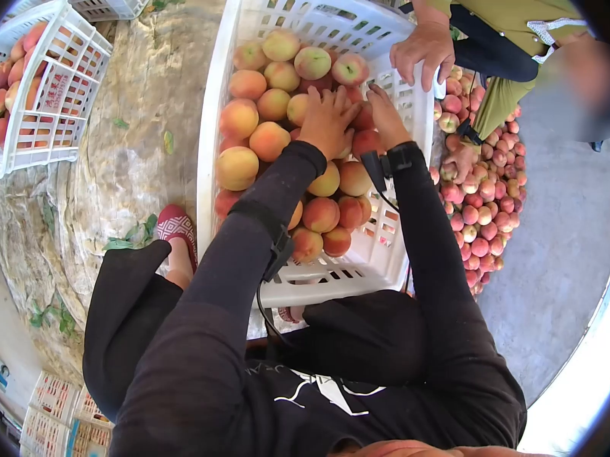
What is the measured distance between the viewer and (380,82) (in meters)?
0.421

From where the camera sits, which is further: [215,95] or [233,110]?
[233,110]

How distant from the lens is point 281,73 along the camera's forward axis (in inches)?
14.80

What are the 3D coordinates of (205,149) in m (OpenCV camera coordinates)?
(-0.115, -0.091, 0.241)

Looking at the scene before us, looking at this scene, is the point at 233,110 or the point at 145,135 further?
the point at 145,135

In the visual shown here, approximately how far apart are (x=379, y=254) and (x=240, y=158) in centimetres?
32.5

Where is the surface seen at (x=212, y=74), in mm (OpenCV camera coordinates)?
(-105, -180, 213)

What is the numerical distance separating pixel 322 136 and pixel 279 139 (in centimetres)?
6.8

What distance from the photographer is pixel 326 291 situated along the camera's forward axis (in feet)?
1.185

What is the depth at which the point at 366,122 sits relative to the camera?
16.08 inches

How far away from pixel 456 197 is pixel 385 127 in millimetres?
547

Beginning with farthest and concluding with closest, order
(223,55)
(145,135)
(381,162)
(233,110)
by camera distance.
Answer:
(145,135) → (381,162) → (233,110) → (223,55)

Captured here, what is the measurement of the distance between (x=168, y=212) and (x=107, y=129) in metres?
0.290

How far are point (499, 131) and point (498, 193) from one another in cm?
30.4

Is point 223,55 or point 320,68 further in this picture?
point 320,68

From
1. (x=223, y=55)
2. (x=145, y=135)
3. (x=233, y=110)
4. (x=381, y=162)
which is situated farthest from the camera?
(x=145, y=135)

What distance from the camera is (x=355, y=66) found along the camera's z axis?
0.361 meters

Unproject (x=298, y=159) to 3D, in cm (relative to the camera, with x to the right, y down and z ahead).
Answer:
(-0.8, -9.0, 29.7)

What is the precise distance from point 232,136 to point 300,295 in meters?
0.278

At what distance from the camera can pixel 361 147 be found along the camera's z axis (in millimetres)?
414

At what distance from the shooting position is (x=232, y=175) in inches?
13.40

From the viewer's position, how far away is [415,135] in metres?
0.348

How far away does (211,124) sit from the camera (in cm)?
23.5
